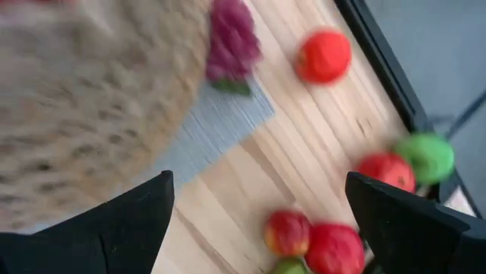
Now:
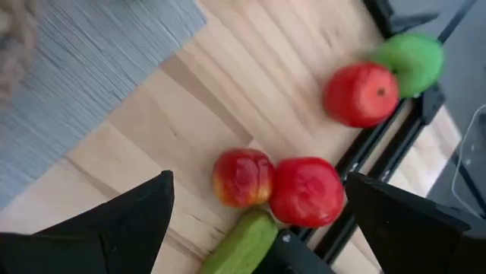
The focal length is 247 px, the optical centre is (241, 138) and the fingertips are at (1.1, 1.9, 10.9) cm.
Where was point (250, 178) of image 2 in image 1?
[295, 233]
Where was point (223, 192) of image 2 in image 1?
[273, 241]
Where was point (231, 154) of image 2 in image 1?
[282, 213]
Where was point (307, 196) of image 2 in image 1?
[336, 255]
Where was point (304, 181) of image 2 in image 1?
[334, 242]
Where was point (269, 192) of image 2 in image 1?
[308, 247]
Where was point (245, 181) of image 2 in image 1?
[291, 235]
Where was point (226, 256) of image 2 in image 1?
out of view
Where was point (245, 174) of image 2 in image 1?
[291, 230]
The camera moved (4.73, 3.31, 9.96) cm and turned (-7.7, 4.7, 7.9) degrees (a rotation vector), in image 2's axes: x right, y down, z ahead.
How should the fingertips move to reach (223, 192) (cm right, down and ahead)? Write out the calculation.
In image 1: (273, 241)
Lens distortion: small
Corrected for the turn = (273, 241) rotated by (7.7, -4.7, -7.9) degrees = (263, 200)
Parallax in x = 263 - 223 = 40 px
Pixels from centre = 263 - 241 = 22 px
Depth = (focal length * move right - pixels from centre * move ahead) / parallax = (247 * 4.73 - 22 * 9.96) / 40 = (1168.31 - 219.12) / 40 = 949.19 / 40 = 23.7 cm
Right of the camera = (x - centre x) * depth / focal length = (223 - 241) * 23.7 / 247 = -1.7 cm
Down from the camera = (y - centre y) * depth / focal length = (192 - 138) * 23.7 / 247 = 5.2 cm
Offset = (right, down, depth) - fingertips = (-1.7, 5.2, 23.7) - (1.1, 1.9, 10.9) = (-2.8, 3.3, 12.8) cm
Between the fingers? no
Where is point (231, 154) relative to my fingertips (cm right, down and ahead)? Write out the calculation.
In image 1: (282, 213)
Lens distortion: small
Corrected for the turn = (282, 213) rotated by (7.7, -4.7, -7.9) degrees = (268, 173)
Parallax in x = 268 - 231 = 37 px
Pixels from centre = 268 - 241 = 27 px
Depth = (focal length * move right - pixels from centre * move ahead) / parallax = (247 * 4.73 - 27 * 9.96) / 37 = (1168.31 - 268.92) / 37 = 899.39 / 37 = 24.3 cm
Right of the camera = (x - centre x) * depth / focal length = (231 - 241) * 24.3 / 247 = -1.0 cm
Down from the camera = (y - centre y) * depth / focal length = (154 - 138) * 24.3 / 247 = 1.6 cm
Offset = (right, down, depth) - fingertips = (-1.0, 1.6, 24.3) - (1.1, 1.9, 10.9) = (-2.1, -0.3, 13.4) cm
Between the fingers? no
